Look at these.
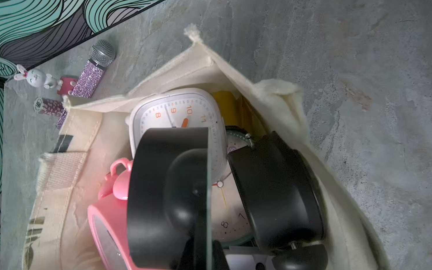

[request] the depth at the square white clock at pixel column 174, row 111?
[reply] 18.9cm.
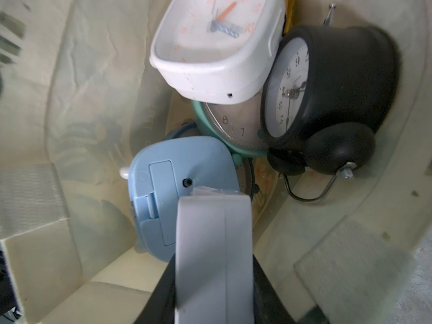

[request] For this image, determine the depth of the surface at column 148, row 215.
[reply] The depth is 12.9cm.
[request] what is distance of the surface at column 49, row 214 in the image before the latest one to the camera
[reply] I'd estimate 17.7cm.
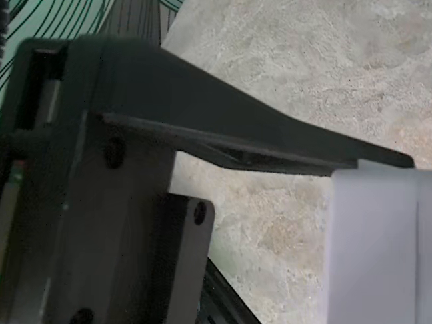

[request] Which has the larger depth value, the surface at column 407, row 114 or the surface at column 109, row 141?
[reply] The surface at column 407, row 114 is deeper.
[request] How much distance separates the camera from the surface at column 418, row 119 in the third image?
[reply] Roughly 39.4cm from the viewpoint.
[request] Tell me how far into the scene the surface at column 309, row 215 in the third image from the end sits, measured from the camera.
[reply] 12.4cm from the camera.
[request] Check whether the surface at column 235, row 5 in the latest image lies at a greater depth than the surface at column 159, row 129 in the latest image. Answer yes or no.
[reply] Yes.
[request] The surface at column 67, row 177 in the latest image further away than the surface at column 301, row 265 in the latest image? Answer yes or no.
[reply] No.
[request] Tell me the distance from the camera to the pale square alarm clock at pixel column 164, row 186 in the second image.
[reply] The camera is 13.1cm from the pale square alarm clock at pixel column 164, row 186 in the second image.
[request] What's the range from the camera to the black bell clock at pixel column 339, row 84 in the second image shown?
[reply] The depth is 9.8cm.
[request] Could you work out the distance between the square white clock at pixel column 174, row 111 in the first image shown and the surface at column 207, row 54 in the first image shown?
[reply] ~7.6cm
